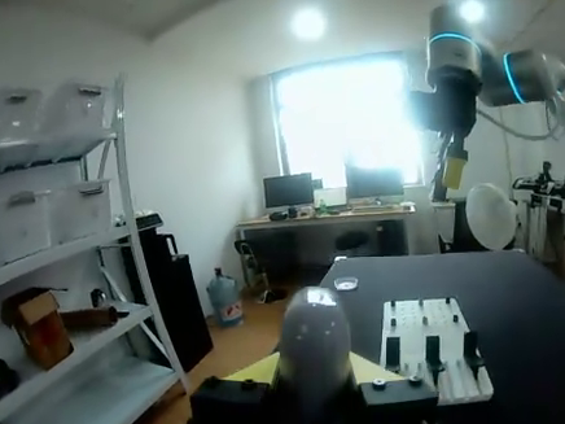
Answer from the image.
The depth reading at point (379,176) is 8.6 feet.
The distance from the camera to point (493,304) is 1.4 feet.
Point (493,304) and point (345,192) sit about 7.8 feet from each other.
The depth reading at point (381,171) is 8.6 feet.
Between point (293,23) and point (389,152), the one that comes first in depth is point (293,23).
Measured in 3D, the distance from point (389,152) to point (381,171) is 1.2 feet.
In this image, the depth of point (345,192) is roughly 9.1 feet.
